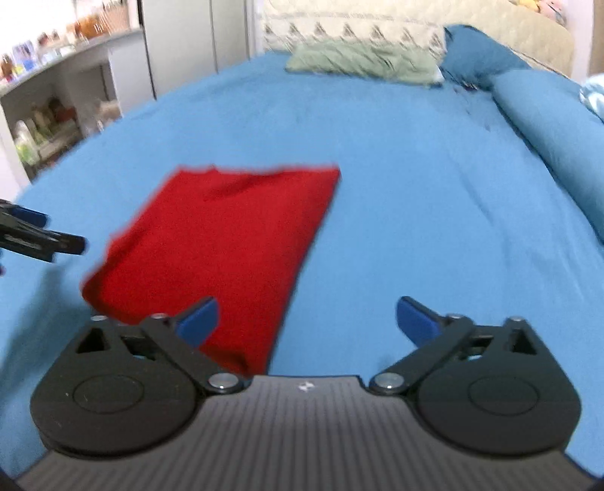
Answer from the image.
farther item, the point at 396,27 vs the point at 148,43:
point at 396,27
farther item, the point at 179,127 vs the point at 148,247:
point at 179,127
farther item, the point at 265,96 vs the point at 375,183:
point at 265,96
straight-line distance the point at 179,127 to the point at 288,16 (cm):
117.6
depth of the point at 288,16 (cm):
122.7
